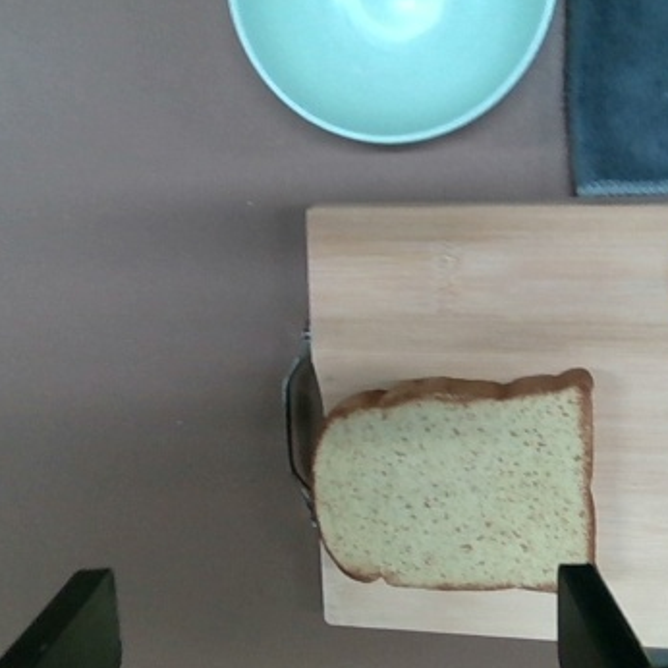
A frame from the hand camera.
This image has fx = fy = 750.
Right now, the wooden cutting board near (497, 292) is 22.2 centimeters from the gripper tips.
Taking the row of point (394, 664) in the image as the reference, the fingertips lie above it.
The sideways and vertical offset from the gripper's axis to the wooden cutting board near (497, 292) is 6.6 centimeters right and 4.2 centimeters up.
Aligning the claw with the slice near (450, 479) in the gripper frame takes 4.4 centimeters right and 5.3 centimeters down.
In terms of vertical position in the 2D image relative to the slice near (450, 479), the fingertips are further down.
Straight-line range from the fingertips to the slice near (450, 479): 21.9 centimeters.
